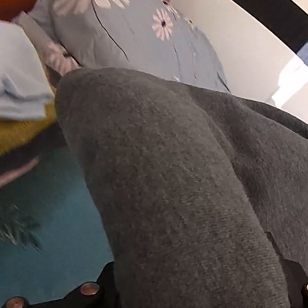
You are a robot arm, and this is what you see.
Prompt: So how far away from us is the folded grey sweater seen at (188,209) in this picture? Use a full sentence.
Response: Measured from the camera, the folded grey sweater seen at (188,209) is 74 mm away.

Prompt: Does the surface at (31,178) appear closer to the camera than the surface at (297,27) in this picture? Yes or no?
Response: Yes

Prompt: The surface at (195,30) closer than the surface at (250,253)? Yes or no?
Response: No

